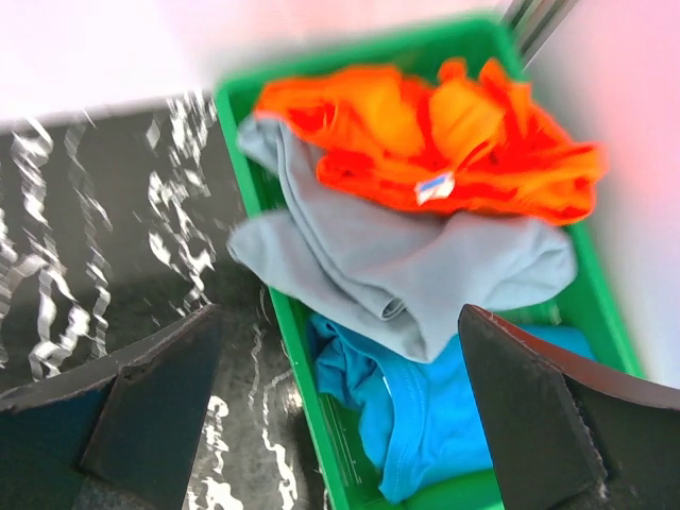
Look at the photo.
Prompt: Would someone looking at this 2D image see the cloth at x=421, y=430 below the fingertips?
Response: Yes.

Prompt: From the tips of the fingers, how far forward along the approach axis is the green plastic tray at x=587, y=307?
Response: ~98 millimeters.

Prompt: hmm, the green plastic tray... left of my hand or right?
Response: Right.

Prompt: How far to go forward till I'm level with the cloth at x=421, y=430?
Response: ~18 millimeters.

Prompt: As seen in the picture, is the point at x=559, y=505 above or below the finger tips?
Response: Below.

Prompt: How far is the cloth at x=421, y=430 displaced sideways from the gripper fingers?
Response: 58 millimeters right.

